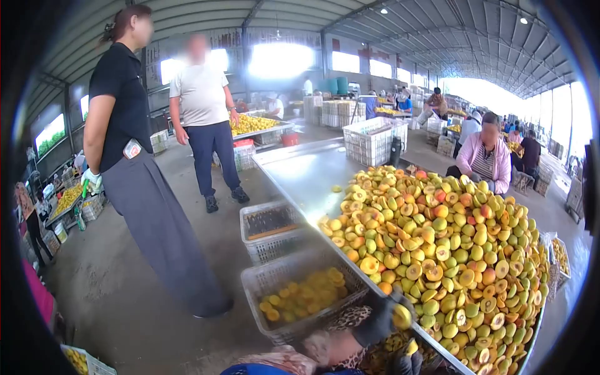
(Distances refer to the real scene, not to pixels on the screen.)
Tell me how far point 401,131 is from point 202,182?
193.3 centimetres

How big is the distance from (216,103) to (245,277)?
1.366 m

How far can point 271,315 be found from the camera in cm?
82.1

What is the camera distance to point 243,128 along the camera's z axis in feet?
10.470

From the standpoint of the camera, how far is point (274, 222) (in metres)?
1.177

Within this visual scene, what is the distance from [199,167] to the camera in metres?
1.556

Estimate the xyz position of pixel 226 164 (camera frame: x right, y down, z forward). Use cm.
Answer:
(-73.8, -22.8, 166.6)

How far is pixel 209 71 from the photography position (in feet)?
4.072

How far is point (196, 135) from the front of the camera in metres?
1.416

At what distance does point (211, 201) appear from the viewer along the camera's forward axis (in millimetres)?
1782

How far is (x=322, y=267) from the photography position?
3.449ft

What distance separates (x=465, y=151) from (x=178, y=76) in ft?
8.078

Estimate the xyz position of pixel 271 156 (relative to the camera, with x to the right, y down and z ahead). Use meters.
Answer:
(-0.347, -0.330, 1.910)

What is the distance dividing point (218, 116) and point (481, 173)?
2.267 metres

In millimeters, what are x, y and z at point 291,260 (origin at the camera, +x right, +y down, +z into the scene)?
(-76, 374, 950)

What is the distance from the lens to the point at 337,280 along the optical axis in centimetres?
99.1
